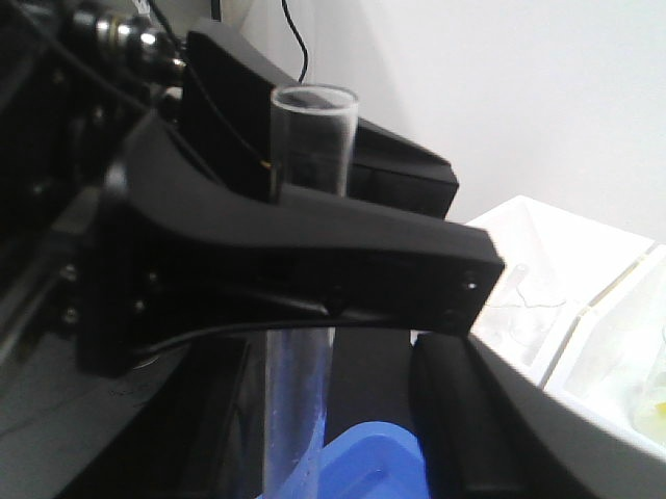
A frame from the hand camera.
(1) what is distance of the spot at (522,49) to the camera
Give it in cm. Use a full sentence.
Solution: The depth of the spot at (522,49) is 65.9cm.
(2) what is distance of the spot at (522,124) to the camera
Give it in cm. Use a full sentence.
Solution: The depth of the spot at (522,124) is 68.8cm.
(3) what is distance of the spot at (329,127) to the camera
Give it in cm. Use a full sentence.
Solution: The depth of the spot at (329,127) is 9.6cm.
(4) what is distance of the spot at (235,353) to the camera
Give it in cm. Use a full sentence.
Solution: The depth of the spot at (235,353) is 10.3cm.
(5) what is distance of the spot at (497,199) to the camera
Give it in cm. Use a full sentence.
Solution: The depth of the spot at (497,199) is 74.8cm.
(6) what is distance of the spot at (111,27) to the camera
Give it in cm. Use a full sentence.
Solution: The depth of the spot at (111,27) is 11.0cm.
